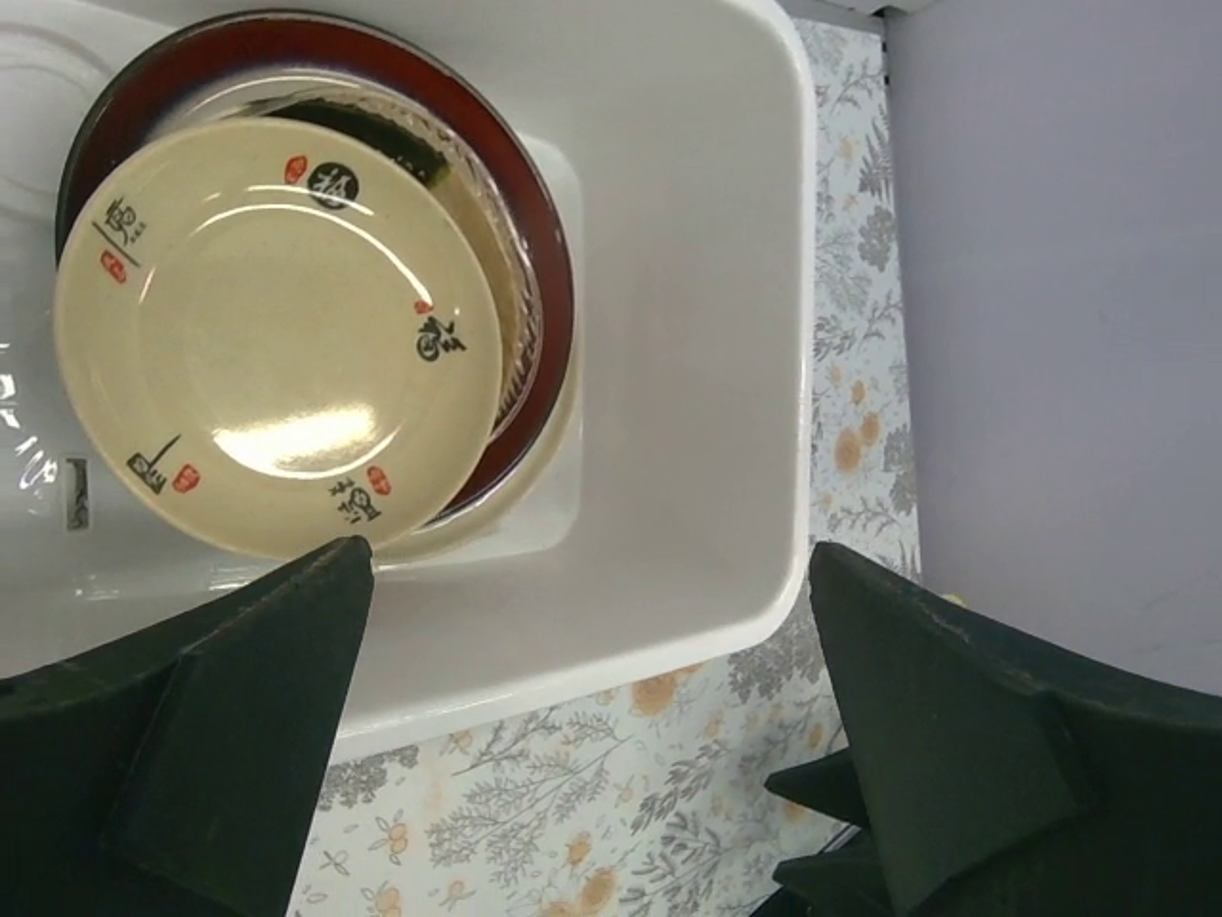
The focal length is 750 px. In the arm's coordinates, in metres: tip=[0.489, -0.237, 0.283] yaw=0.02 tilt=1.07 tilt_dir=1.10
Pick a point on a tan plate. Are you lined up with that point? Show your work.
Tan plate: pixel (277, 335)
Spot straight below the gripper: (312, 517)
Error right in the image: about -0.009 m
Error up in the image: about 0.065 m
Image right, in the arm's axes = (cos(yaw), sin(yaw)) = (cos(0.02), sin(0.02)) = (1.000, 0.020)
Image up, in the arm's axes = (-sin(yaw), cos(yaw)) = (-0.020, 1.000)
Move = error right * image right + error up * image up = -0.009 * (1.000, 0.020) + 0.065 * (-0.020, 1.000) = (-0.010, 0.065) m
Target = tip + move = (0.489, -0.237) + (-0.010, 0.065) = (0.479, -0.172) m
Length of the move = sqrt((-0.010)^2 + 0.065^2) = 0.066 m
Lined up (within 0.02 m)? 0.066 >= 0.02, so no
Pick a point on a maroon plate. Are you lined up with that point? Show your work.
Maroon plate: pixel (226, 46)
Spot straight below the gripper: (312, 517)
Error right in the image: about -0.028 m
Error up in the image: about 0.163 m
Image right, in the arm's axes = (cos(yaw), sin(yaw)) = (cos(0.02), sin(0.02)) = (1.000, 0.020)
Image up, in the arm's axes = (-sin(yaw), cos(yaw)) = (-0.020, 1.000)
Move = error right * image right + error up * image up = -0.028 * (1.000, 0.020) + 0.163 * (-0.020, 1.000) = (-0.031, 0.162) m
Target = tip + move = (0.489, -0.237) + (-0.031, 0.162) = (0.458, -0.075) m
Length of the move = sqrt((-0.031)^2 + 0.162^2) = 0.165 m
Lined up (within 0.02 m)? 0.165 >= 0.02, so no
